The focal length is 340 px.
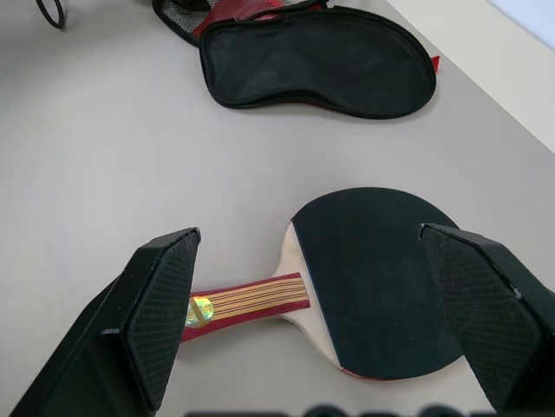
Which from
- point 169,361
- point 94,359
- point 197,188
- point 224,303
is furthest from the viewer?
point 197,188

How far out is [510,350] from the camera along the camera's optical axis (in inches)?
2.60

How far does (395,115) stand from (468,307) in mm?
289

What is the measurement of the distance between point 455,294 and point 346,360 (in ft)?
0.413

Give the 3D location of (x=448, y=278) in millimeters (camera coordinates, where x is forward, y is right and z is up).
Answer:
(90, 46, -18)

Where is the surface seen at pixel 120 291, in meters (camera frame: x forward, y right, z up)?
(0.066, -0.030, -0.016)

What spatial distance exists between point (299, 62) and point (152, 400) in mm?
339

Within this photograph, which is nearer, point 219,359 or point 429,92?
point 219,359

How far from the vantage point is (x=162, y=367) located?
0.243ft

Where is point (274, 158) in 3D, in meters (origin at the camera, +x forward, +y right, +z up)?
(0.300, 0.001, 0.044)

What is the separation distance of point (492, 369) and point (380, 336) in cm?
13.9

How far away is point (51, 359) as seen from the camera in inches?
2.24

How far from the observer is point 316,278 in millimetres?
215

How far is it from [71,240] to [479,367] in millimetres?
256

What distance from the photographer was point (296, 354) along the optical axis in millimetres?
209

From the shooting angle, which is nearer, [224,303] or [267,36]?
[224,303]

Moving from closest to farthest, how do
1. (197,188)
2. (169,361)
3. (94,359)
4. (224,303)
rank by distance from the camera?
(94,359), (169,361), (224,303), (197,188)

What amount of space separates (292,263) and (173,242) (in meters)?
0.142

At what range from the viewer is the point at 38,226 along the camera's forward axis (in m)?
0.246

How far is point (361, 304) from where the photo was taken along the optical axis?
0.690ft

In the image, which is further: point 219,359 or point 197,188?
point 197,188

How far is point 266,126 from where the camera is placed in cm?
31.9

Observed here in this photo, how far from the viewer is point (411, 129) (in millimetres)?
337
